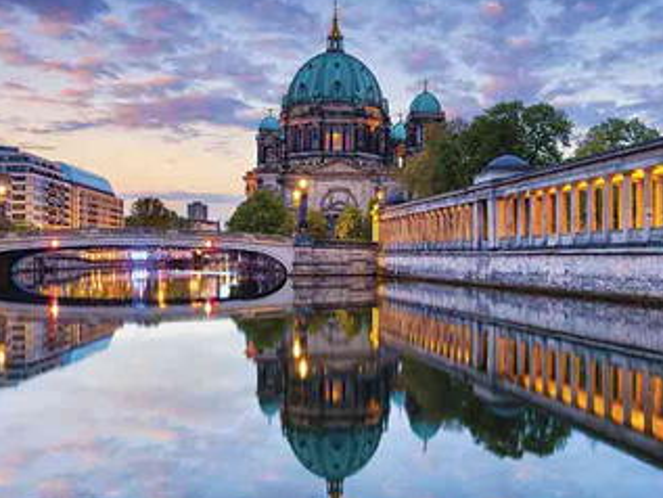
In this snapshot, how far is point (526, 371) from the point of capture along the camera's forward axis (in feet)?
62.5

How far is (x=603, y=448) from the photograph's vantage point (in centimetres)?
1139

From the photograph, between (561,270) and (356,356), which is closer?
(356,356)

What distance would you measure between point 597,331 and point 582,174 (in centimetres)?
2503

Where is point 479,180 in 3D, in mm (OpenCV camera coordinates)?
(10927, -5008, 65978)

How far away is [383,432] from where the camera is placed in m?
13.3

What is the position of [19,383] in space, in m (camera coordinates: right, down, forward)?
(-6.16, 2.70, 19.27)

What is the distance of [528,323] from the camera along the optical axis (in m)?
30.8

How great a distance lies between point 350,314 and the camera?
38726 mm

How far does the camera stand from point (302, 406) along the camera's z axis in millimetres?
15397

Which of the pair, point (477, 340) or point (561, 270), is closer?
point (477, 340)

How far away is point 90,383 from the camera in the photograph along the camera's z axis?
19093mm

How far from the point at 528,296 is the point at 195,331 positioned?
76.9ft

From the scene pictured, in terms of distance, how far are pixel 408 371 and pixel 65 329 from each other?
57.5 feet

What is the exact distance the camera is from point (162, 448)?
12.3m

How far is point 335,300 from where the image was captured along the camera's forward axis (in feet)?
169

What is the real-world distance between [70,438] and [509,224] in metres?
53.0

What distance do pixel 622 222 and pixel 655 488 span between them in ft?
121

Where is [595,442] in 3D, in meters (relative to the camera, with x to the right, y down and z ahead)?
(3.52, 2.60, 11.80)

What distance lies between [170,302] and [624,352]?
35071mm

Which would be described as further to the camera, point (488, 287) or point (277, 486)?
point (488, 287)

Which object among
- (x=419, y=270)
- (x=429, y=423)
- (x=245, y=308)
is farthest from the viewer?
(x=419, y=270)

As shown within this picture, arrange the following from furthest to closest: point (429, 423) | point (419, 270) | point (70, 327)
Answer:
1. point (419, 270)
2. point (70, 327)
3. point (429, 423)
